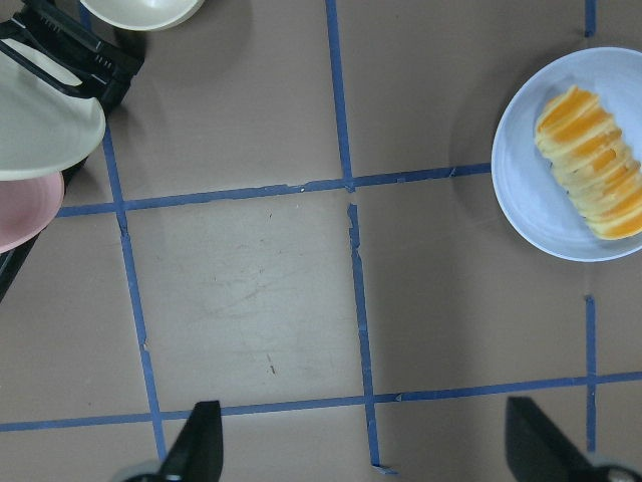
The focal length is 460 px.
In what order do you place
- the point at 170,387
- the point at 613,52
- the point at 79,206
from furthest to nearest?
the point at 170,387 → the point at 79,206 → the point at 613,52

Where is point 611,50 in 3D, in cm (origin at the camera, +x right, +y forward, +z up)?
(26.2, 42.3, 17.3)

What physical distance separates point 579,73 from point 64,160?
0.476m

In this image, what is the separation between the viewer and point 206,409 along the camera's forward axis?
139 millimetres

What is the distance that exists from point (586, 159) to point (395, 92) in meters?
0.186

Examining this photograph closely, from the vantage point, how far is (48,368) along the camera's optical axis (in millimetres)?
525

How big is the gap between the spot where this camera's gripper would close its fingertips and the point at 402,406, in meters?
0.388

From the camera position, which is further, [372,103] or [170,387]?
[170,387]

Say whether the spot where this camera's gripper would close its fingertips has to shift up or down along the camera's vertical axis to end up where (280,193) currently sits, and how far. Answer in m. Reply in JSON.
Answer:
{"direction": "up", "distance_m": 0.107}

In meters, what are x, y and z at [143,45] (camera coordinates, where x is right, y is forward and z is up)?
(-0.180, 0.460, 0.193)

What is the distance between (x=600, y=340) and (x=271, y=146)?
1.336ft

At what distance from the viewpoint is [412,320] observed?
1.646ft

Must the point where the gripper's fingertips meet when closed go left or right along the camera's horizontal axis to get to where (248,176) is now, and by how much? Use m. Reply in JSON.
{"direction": "left", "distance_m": 0.092}

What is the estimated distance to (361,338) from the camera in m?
0.507

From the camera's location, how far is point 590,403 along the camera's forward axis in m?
0.511

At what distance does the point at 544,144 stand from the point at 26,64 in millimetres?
476

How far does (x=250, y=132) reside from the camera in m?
0.472

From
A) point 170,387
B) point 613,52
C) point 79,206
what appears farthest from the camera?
point 170,387

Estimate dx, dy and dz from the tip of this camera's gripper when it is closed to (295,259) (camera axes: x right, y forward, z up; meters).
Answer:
(-0.044, 0.333, 0.038)

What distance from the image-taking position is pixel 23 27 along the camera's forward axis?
401 mm

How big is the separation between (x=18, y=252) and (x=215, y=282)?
20.4cm

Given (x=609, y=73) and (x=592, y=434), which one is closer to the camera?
(x=609, y=73)

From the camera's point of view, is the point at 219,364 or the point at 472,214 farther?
the point at 219,364

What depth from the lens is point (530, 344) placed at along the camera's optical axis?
0.502 metres

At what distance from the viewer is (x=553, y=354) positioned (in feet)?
1.650

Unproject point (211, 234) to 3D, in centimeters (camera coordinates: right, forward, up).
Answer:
(-12.1, 49.2, 0.6)

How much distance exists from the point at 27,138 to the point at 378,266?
1.135ft
